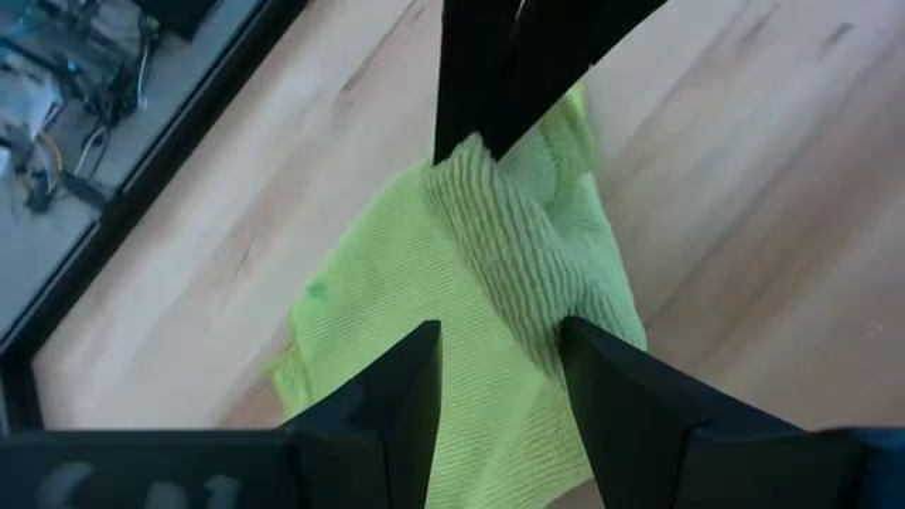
### Give the vertical distance between the gripper's pointing direction and the green cloth at (x=478, y=249) in the hand-mounted camera view. I need it in mm. Roughly is fine. Answer in JSON. Count up as positive.
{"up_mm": 23}

### How far apart sideways are the gripper tips and the green cloth at (x=478, y=249), and in what direction? I need it in mm. Roughly is fine. Answer in JSON. Positive means right.
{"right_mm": -5}

### I want to know how far the green cloth at (x=478, y=249) is from the camera. I need it in mm. Roughly is fine. Answer in JSON.
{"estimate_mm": 99}

